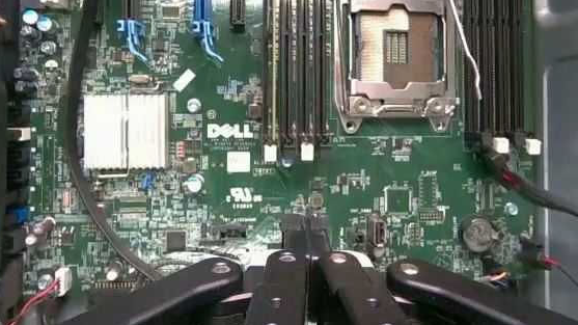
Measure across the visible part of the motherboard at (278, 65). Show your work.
Actual span ≈ 30.5 cm
Edges: (15, 74), (530, 58)
Span in the image = √((530 - 15)² + (74 - 58)²) = 515 px
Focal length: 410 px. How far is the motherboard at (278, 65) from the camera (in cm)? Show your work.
Depth = focal length · actual span / span in the image = 410 · 30.5 / 515 = 24.3 cm
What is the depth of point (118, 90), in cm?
23.5
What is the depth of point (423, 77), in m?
0.248
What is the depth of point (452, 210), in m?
0.251
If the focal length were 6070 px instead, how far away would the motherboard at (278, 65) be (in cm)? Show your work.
Depth = focal length · actual span / span in the image = 6070 · 30.5 / 515 = 359.5 cm
